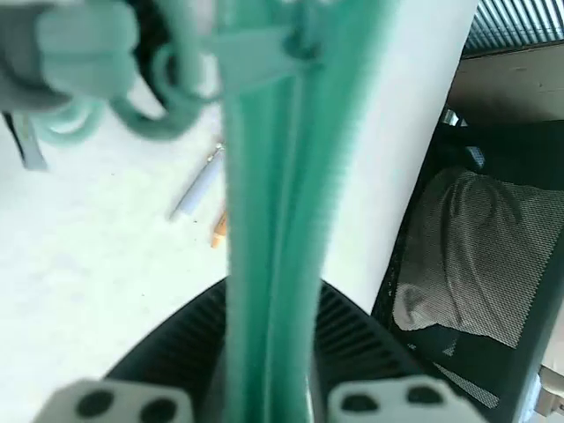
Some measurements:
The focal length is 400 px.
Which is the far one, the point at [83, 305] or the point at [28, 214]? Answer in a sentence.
Checking the point at [83, 305] against the point at [28, 214], the farther from the camera turns out to be the point at [83, 305].
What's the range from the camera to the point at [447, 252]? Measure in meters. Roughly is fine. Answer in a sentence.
The camera's distance to the point at [447, 252] comes out to 0.75 m.
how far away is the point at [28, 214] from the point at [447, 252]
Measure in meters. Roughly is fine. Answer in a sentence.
The Euclidean distance from the point at [447, 252] to the point at [28, 214] measures 0.68 m.
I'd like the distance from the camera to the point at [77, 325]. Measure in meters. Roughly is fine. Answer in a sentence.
The depth at the point at [77, 325] is 0.30 m.
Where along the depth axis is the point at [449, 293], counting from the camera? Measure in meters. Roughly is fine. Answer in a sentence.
In camera coordinates, the point at [449, 293] has a depth of 0.72 m.
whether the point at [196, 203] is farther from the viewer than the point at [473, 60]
no
